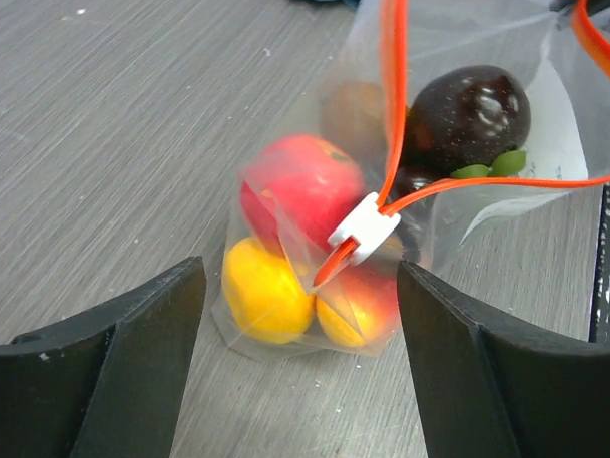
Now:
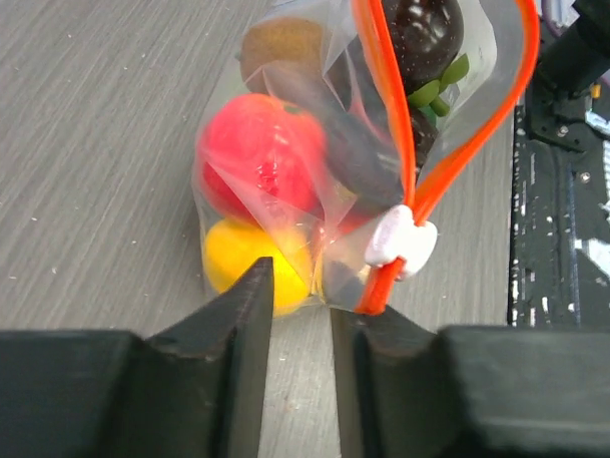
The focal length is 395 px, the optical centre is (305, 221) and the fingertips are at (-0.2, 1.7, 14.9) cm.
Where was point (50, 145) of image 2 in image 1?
[159, 178]
